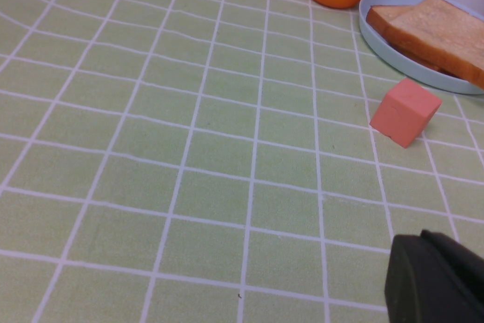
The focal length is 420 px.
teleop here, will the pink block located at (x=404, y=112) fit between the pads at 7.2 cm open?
Yes.
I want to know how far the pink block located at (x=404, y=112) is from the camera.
Approximately 0.330 m.
